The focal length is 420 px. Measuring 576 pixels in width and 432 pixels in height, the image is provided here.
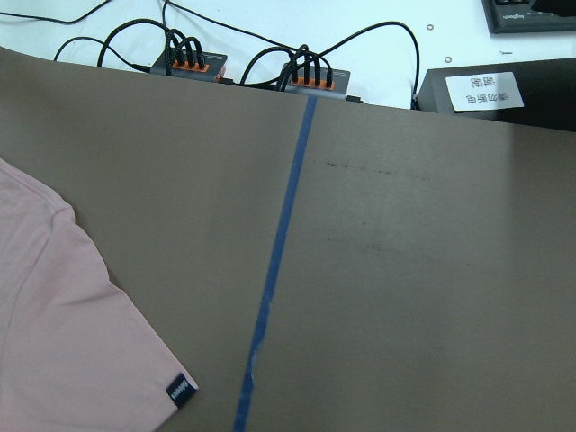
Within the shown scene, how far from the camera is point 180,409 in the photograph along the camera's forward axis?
34.8 cm

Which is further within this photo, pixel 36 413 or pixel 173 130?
pixel 173 130

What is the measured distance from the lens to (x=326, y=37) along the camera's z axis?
0.608m

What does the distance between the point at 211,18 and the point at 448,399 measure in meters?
0.592

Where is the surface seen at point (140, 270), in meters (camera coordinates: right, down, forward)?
(-0.140, 0.053, 0.394)

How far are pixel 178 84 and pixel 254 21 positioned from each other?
0.735 feet

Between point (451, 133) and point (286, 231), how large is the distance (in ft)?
0.659

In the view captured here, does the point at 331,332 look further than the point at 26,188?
No

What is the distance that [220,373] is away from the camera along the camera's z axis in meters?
0.357

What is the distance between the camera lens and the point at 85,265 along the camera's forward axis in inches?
15.63

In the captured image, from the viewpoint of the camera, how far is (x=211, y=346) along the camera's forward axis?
1.200 feet

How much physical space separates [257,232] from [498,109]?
0.313 m

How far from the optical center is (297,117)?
447 millimetres

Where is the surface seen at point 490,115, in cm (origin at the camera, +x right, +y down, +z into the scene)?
(23.1, -11.3, 47.5)

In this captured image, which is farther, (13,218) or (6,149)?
(6,149)

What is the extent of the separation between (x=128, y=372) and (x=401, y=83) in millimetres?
483

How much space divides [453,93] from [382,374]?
13.03 inches

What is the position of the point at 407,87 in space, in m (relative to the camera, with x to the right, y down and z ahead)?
(0.162, -0.174, 0.570)

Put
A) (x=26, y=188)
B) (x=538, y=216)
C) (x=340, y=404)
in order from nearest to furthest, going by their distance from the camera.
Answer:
1. (x=340, y=404)
2. (x=538, y=216)
3. (x=26, y=188)

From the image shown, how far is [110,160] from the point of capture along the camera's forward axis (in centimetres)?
43.9

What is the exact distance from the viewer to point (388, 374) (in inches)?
13.81

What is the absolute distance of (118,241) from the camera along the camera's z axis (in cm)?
40.5

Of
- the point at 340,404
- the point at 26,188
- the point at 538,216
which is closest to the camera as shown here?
the point at 340,404
